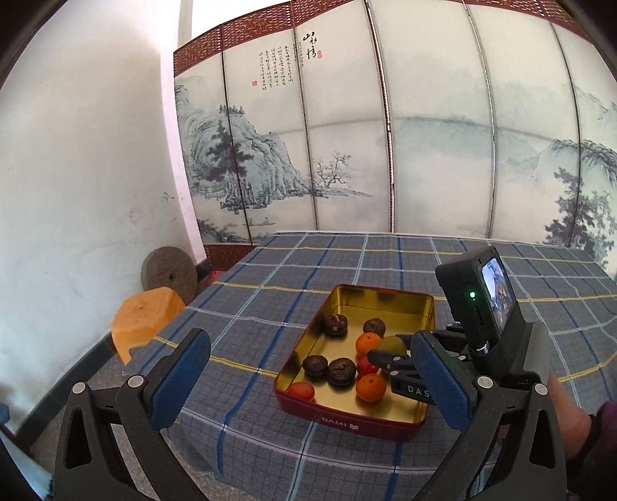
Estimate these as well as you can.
Nearer to camera: the surface at (175, 404), or the surface at (333, 321)?
=> the surface at (175, 404)
Let me know the depth of the surface at (211, 441).
=> 21.4 cm
Is the gap between the camera and the surface at (122, 201) smaller than 59 cm? Reply YES or NO.
=> NO
Which one is more distant from the lens: the surface at (244, 385) or the surface at (396, 432)?
=> the surface at (244, 385)
Distance of the surface at (282, 402) from the lens?
=> 24.2 cm
